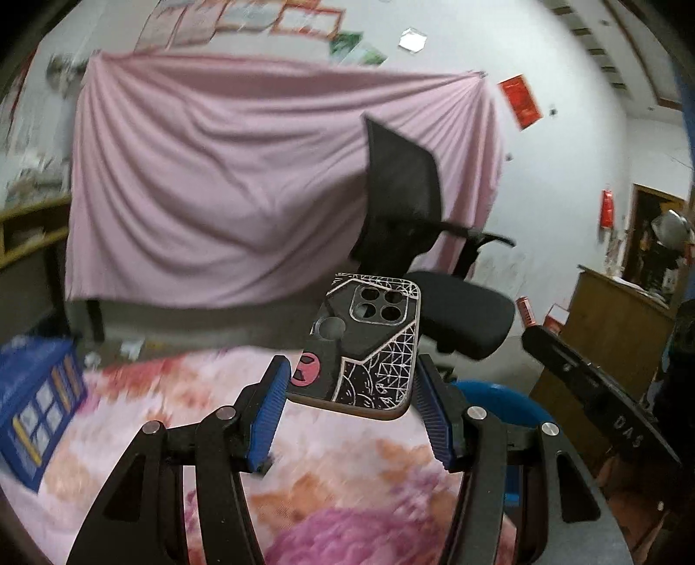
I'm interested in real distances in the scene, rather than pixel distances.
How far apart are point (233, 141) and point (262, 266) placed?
0.50m

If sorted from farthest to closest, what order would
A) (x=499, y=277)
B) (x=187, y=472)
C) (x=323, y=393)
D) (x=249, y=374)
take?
(x=499, y=277) > (x=249, y=374) > (x=187, y=472) > (x=323, y=393)

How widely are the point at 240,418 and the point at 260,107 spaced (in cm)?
105.9

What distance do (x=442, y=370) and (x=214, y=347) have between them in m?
1.06

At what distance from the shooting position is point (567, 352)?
0.12m

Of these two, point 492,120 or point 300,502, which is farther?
point 492,120

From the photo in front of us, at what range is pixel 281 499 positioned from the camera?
16.8 cm

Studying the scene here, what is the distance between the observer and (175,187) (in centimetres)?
77.0

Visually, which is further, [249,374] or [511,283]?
[511,283]

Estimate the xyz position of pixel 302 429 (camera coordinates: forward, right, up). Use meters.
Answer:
(0.258, -0.050, -0.146)

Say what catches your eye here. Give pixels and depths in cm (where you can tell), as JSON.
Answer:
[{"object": "pink sheet", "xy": [217, 187], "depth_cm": 83.5}, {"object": "wooden cabinet", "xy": [617, 313]}]

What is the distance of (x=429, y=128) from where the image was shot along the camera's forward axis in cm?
99.2

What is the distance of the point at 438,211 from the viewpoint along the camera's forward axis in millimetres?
965

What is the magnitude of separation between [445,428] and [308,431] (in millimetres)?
225

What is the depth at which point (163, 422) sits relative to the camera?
207mm

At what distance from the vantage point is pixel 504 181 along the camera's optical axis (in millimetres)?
1233

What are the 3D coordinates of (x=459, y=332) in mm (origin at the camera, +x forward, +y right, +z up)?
(527, 233, -82)

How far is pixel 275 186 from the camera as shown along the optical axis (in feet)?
2.98
